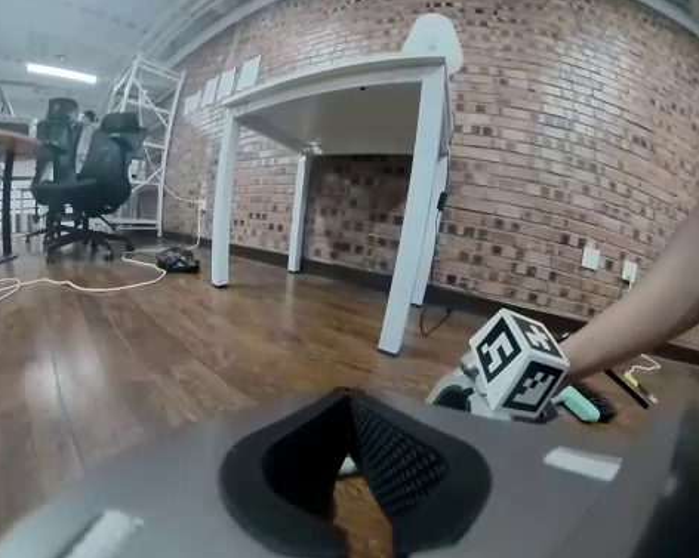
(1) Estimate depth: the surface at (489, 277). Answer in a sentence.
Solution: The z-distance from the camera to the surface at (489, 277) is 0.936 metres.
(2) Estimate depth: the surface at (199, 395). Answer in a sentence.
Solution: The z-distance from the camera to the surface at (199, 395) is 0.304 metres.
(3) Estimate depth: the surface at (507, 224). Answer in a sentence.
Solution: The z-distance from the camera to the surface at (507, 224) is 0.872 metres.
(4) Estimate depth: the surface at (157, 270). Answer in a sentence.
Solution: The z-distance from the camera to the surface at (157, 270) is 0.910 metres.
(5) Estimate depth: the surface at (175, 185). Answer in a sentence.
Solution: The z-distance from the camera to the surface at (175, 185) is 1.829 metres.
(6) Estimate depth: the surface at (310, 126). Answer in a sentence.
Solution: The z-distance from the camera to the surface at (310, 126) is 0.801 metres.
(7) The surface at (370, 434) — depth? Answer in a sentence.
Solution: Seen from the camera, the surface at (370, 434) lies at a depth of 0.083 metres.
